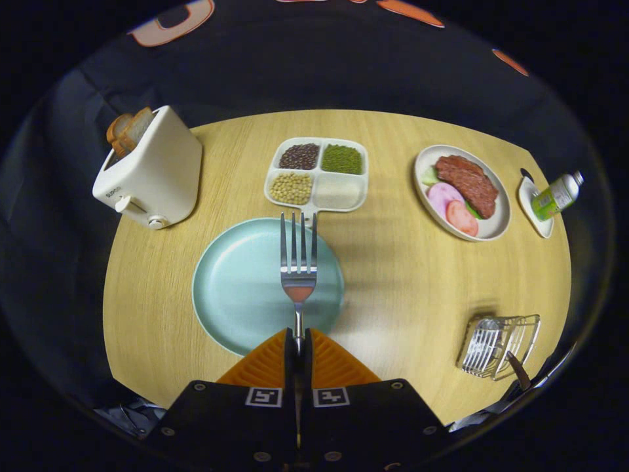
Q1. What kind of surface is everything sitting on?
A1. The things are on a light wood-grain table.

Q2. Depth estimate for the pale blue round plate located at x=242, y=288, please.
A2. roughly 285 mm

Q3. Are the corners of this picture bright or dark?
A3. Dark

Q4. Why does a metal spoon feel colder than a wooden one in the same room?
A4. Metal conducts heat away from your hand faster than wood does.

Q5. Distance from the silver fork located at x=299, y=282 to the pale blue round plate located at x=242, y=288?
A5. roughly 168 mm

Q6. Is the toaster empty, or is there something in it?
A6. It has bread in it

